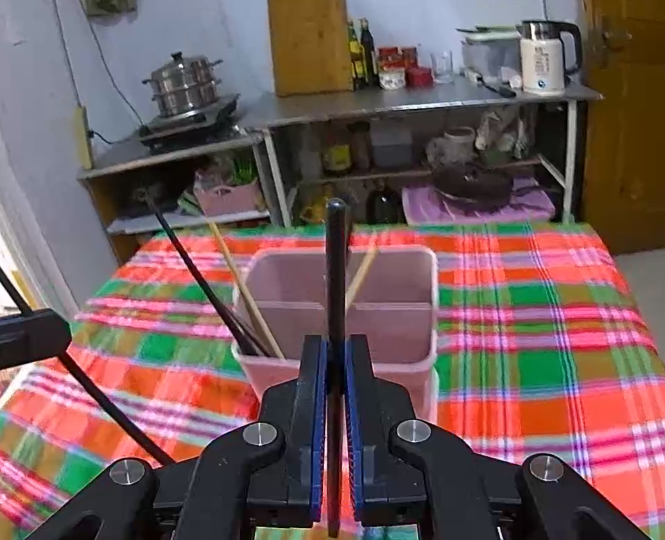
The camera's distance to the spot at pixel (638, 21) comes out to 1.00 m.
The camera's distance to the spot at pixel (321, 74) comes out to 1.51 m.
Relative to the camera, the spot at pixel (215, 417) sits at a depth of 0.38 m.
The picture puts the spot at pixel (462, 199) at a depth of 1.33 m.
Seen from the camera, the spot at pixel (510, 76) lies at a depth of 1.28 m.
As the crow flies, the spot at pixel (215, 417) to the spot at pixel (59, 193) is 1.28 m.
